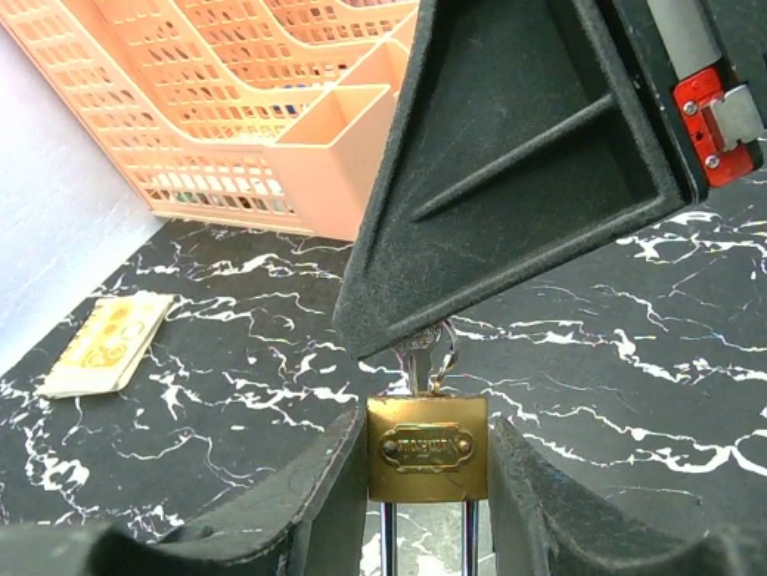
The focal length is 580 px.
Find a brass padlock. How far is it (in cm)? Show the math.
Location: (427, 442)
Opposite edges: (427, 396), (427, 501)
Apparent size = 501 − 396 = 105 px
True size ≈ 2.5 cm
Distance = focal length × true size / apparent size = 580 × 2.5 / 105 = 13.8 cm
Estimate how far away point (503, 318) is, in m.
0.37
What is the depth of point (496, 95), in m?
0.12
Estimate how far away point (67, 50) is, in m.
0.47
